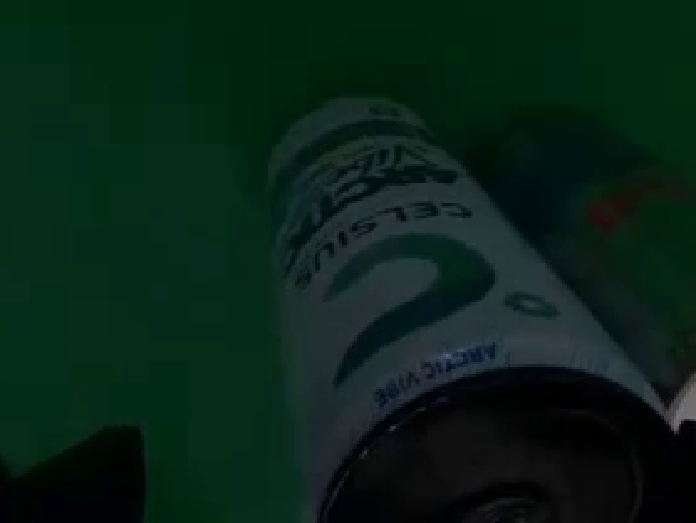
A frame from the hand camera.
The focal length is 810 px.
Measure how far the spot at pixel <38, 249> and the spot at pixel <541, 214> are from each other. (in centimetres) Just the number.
15.4

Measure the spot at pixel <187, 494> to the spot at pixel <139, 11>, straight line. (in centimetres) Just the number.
17.3

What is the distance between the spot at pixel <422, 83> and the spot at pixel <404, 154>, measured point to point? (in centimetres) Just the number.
8.0

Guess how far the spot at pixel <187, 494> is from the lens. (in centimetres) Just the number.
29.8

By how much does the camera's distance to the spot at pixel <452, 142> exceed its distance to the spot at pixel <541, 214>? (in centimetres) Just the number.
5.4

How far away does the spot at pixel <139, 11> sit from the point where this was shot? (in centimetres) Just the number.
22.6

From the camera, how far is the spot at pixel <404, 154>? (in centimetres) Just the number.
17.2

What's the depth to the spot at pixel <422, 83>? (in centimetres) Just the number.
24.5

